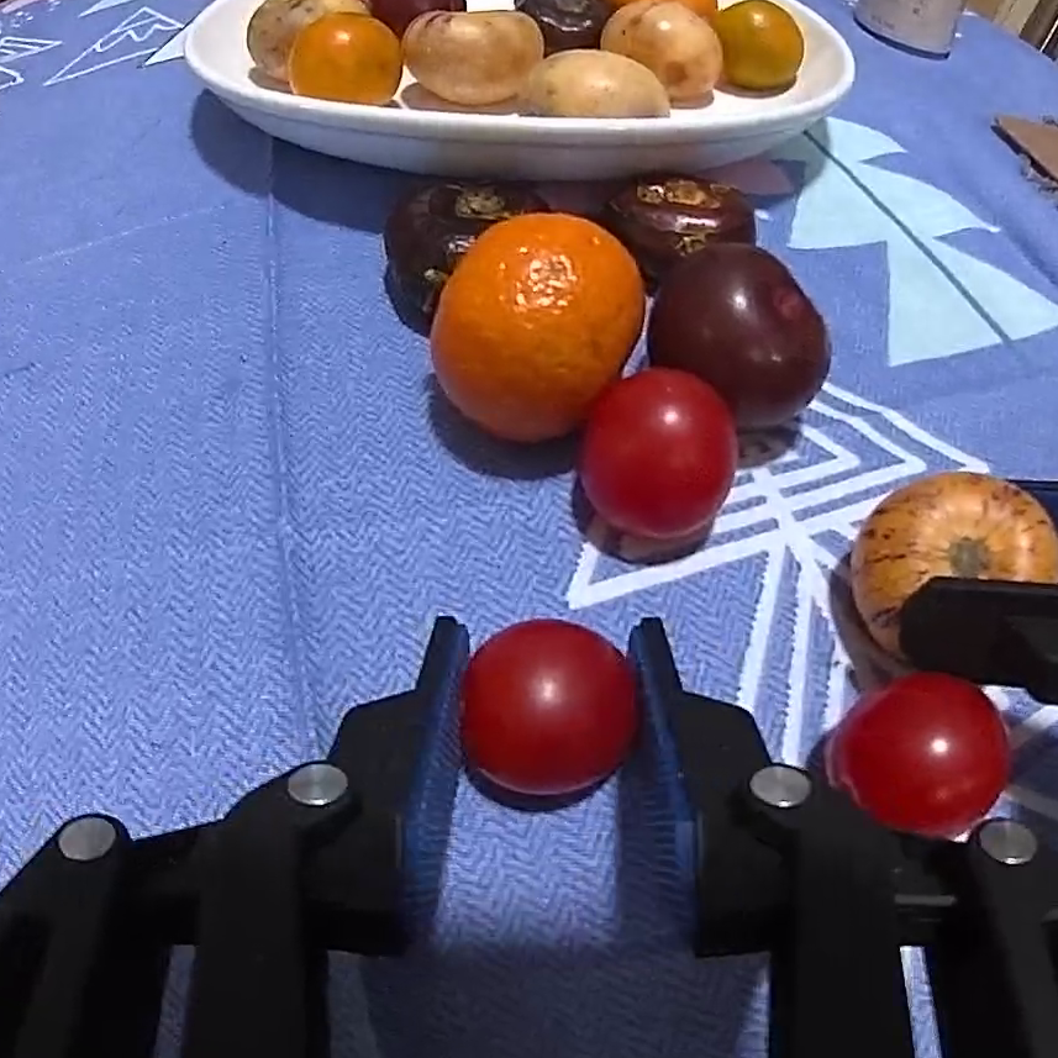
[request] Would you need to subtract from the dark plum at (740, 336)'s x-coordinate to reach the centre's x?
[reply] yes
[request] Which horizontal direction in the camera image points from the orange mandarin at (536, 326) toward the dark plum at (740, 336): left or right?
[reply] right
